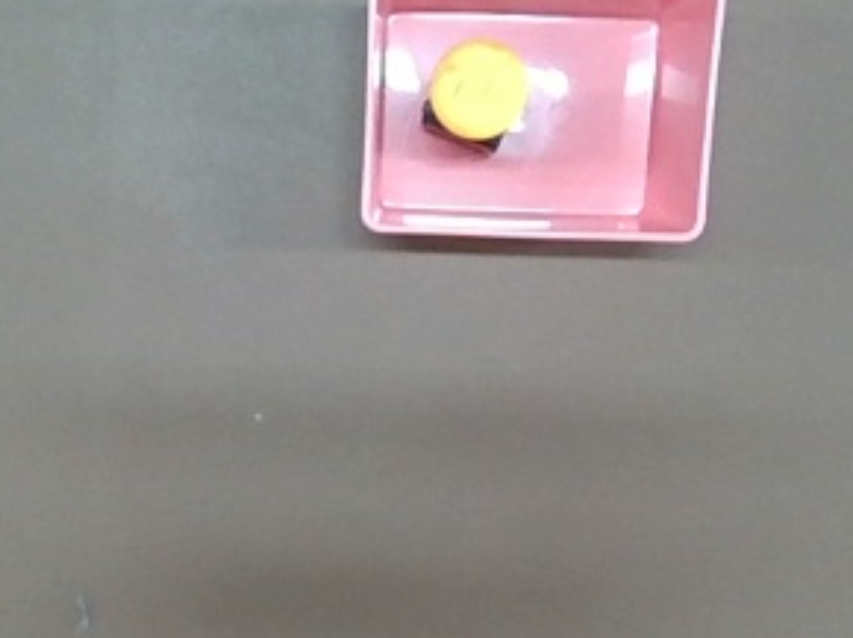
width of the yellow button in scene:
0.04 meters.
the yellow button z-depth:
0.46 meters.
